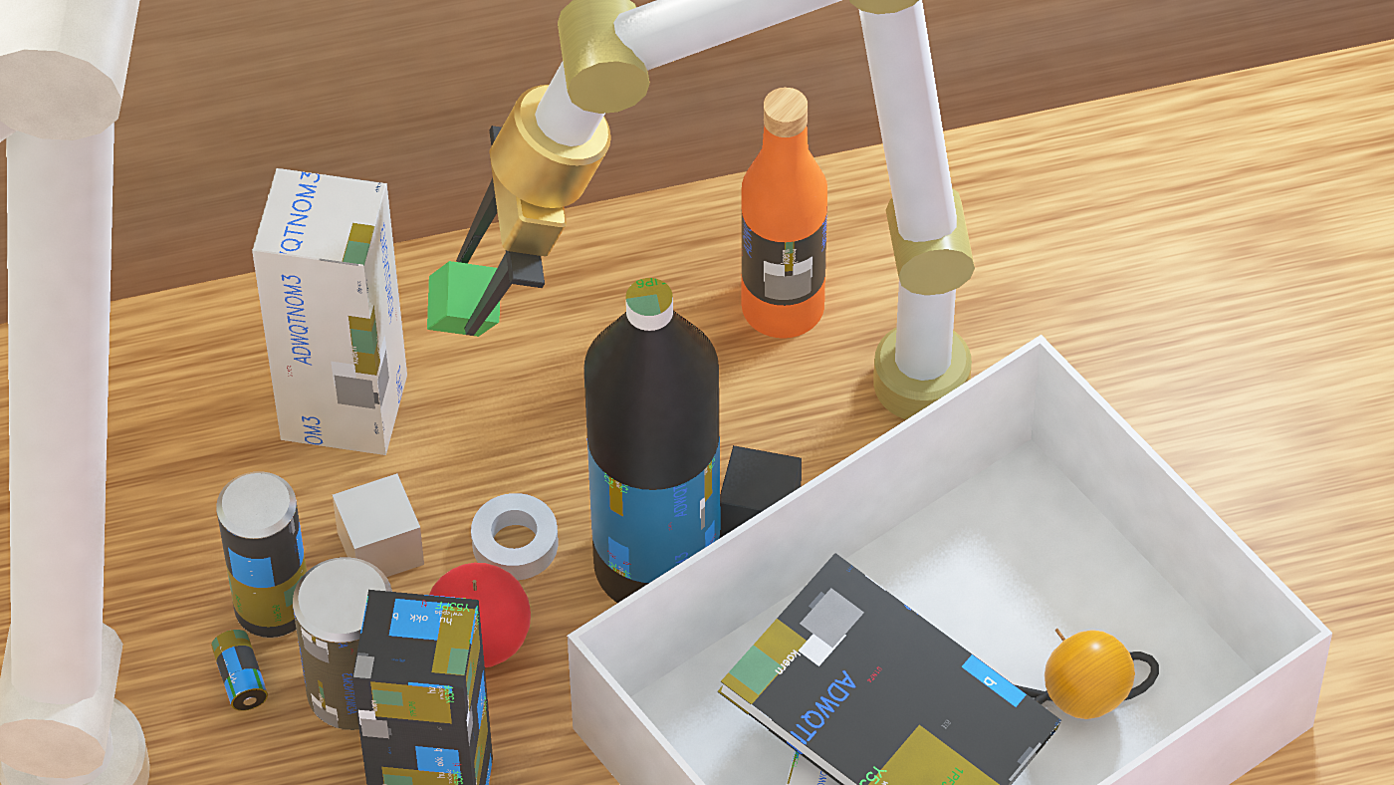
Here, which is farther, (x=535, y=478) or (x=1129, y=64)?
(x=1129, y=64)

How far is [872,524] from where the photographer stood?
3087mm

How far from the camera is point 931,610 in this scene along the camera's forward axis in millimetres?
3072

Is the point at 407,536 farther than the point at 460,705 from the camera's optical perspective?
Yes

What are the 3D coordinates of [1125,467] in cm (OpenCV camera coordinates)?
(29.2, 5.1, 304.5)

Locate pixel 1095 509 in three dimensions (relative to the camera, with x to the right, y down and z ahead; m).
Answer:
(0.278, 0.082, 3.118)

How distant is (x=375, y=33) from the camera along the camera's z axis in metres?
3.184

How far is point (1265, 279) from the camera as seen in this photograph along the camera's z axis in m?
3.234

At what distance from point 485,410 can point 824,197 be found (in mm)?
290

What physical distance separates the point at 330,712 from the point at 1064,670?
493 millimetres

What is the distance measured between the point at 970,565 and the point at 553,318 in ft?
1.189

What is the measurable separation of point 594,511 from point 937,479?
25.1 cm

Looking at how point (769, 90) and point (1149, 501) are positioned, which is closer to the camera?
point (1149, 501)

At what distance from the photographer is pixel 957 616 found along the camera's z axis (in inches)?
120.84

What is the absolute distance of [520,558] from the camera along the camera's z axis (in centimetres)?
308.0

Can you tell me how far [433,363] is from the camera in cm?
319.7

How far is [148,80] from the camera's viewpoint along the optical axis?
3164mm
